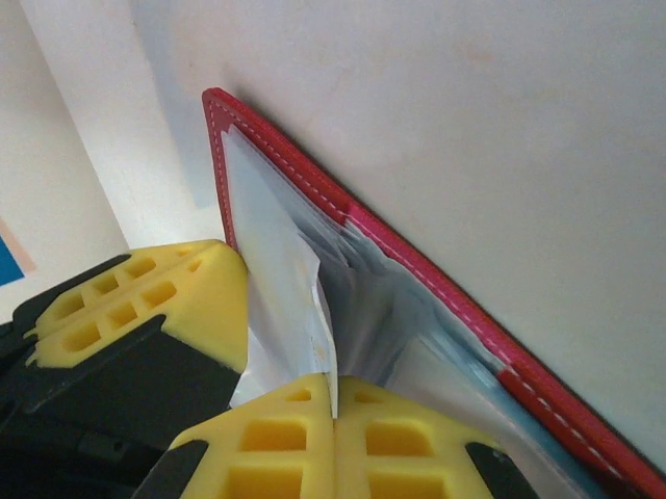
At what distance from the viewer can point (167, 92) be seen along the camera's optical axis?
0.16 meters

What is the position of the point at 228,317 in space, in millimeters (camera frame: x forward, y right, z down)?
(129, -32, 21)

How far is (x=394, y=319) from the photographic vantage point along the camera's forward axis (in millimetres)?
91

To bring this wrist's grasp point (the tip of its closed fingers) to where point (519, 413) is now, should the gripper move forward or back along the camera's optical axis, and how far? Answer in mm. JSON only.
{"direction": "back", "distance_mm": 23}

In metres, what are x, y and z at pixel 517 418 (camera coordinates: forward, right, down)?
(0.072, 0.033, 0.030)

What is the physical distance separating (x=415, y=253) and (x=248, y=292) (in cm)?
8.2

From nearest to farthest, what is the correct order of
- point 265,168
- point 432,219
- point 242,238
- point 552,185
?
point 552,185
point 432,219
point 265,168
point 242,238

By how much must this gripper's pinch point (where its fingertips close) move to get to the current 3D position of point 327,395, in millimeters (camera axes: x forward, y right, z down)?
(-14, -2, -5)

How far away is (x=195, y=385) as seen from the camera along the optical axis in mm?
123

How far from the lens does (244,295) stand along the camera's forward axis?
0.451 ft

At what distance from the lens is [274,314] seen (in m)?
0.14

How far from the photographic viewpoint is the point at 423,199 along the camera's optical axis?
0.07 meters

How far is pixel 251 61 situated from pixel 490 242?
7.4 cm

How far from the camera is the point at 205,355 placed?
121 mm

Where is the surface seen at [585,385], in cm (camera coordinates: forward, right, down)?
(6.2, 3.9, 2.1)

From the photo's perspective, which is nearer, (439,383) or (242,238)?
(439,383)

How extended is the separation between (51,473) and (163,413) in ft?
0.10

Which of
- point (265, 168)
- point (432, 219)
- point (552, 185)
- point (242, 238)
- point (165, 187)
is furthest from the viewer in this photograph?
point (165, 187)

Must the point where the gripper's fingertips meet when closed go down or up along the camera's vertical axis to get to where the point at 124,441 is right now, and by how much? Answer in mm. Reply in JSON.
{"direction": "down", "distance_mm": 22}

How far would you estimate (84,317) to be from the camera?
4.79 inches

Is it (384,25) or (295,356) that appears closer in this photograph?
(384,25)

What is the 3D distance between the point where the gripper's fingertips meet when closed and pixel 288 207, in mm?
46

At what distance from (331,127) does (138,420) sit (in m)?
0.10

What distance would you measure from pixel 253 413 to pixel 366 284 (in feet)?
0.12

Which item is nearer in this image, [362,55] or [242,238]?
[362,55]

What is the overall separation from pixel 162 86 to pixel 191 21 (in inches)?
2.07

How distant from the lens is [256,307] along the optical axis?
14.6 centimetres
